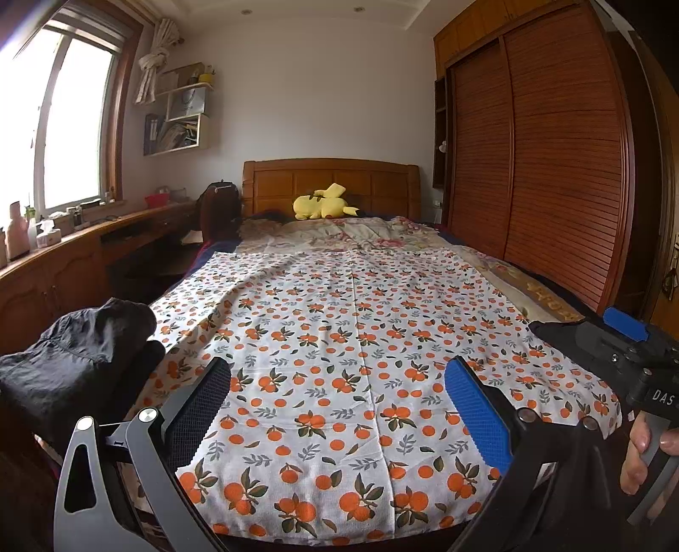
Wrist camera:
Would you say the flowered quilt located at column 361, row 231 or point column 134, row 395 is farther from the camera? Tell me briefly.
Looks like the flowered quilt located at column 361, row 231.
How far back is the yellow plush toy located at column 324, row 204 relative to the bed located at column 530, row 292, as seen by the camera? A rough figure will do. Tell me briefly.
Around 44 inches, I think.
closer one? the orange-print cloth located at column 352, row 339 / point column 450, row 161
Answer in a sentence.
The orange-print cloth located at column 352, row 339 sits closer.
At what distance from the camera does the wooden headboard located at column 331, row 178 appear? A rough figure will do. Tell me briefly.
Around 78 inches.
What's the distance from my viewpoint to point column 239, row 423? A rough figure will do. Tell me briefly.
Roughly 14 inches.
